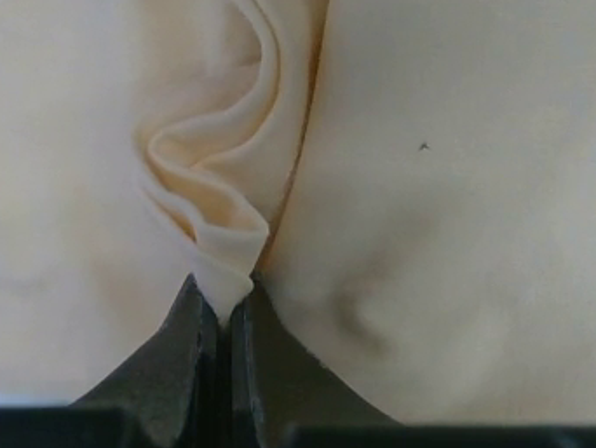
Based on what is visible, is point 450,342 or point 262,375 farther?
point 450,342

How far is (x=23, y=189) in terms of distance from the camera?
0.204 metres

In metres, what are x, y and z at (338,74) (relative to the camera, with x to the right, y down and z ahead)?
(0.009, -0.033, 0.149)

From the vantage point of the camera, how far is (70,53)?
0.190m

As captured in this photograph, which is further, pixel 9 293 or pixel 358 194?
pixel 9 293

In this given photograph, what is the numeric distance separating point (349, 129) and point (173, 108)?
0.172 ft

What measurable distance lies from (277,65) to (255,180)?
2.7 centimetres

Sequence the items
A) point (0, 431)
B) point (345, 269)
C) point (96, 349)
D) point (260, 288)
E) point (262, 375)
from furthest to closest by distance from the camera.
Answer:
point (96, 349), point (345, 269), point (260, 288), point (262, 375), point (0, 431)

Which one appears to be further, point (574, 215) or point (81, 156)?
point (81, 156)

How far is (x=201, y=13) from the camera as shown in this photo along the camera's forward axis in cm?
16.8

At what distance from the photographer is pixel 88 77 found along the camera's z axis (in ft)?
0.621

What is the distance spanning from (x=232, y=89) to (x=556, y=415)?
0.342ft

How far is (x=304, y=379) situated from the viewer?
0.292 feet

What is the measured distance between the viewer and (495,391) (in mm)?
156

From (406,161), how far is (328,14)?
37 millimetres

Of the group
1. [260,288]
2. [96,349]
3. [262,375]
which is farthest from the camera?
[96,349]

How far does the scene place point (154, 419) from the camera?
0.073 meters

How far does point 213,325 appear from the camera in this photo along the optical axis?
0.112 metres

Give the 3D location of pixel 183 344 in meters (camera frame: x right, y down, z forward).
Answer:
(-0.017, 0.018, 0.100)

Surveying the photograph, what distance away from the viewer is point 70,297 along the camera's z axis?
0.206 meters

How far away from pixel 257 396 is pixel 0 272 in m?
0.157

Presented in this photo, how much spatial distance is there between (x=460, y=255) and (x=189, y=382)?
82 millimetres

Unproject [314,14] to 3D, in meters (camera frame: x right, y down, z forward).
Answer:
(0.004, -0.048, 0.157)
